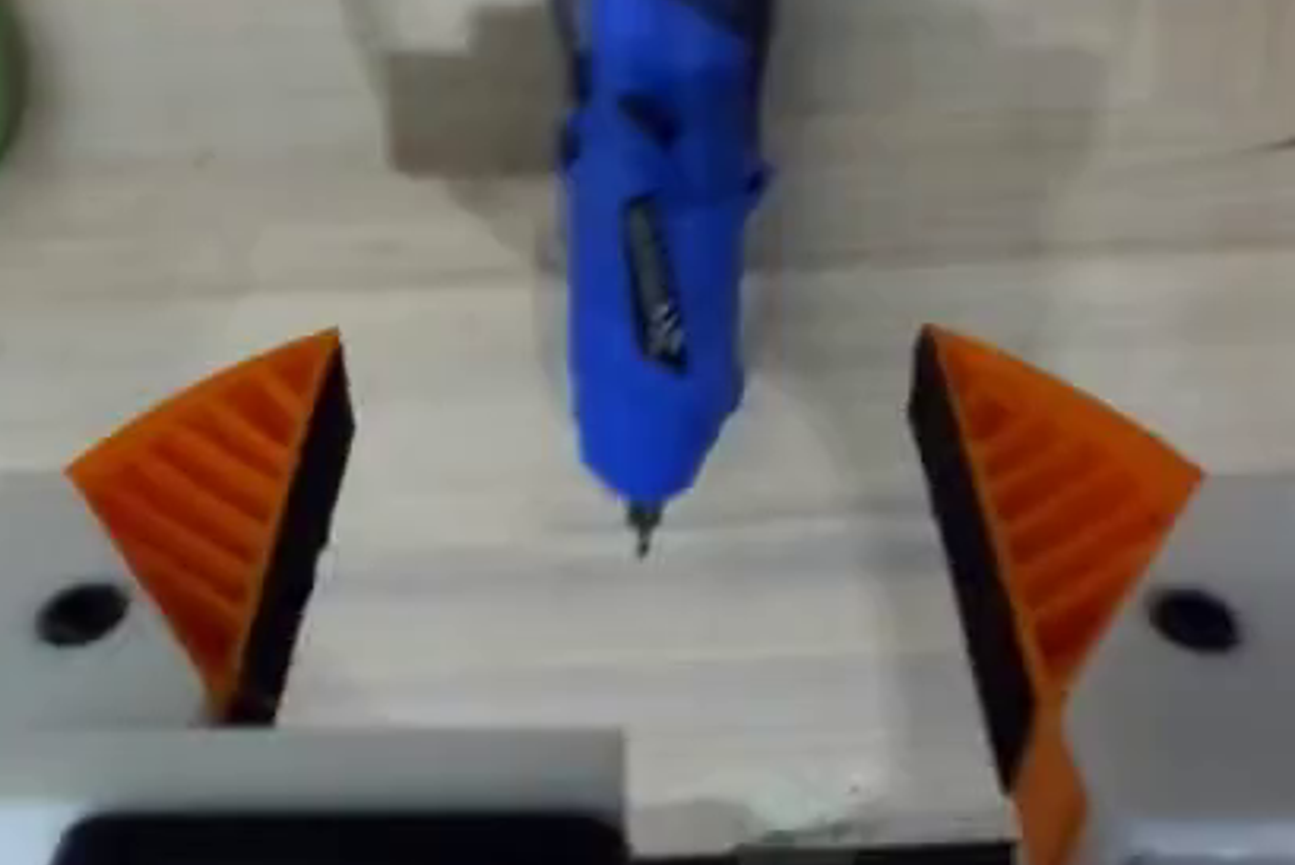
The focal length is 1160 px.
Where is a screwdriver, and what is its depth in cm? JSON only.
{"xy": [650, 131], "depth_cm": 28.0}
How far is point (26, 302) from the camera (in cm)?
34.1
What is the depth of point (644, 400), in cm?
30.7
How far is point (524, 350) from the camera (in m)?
0.35
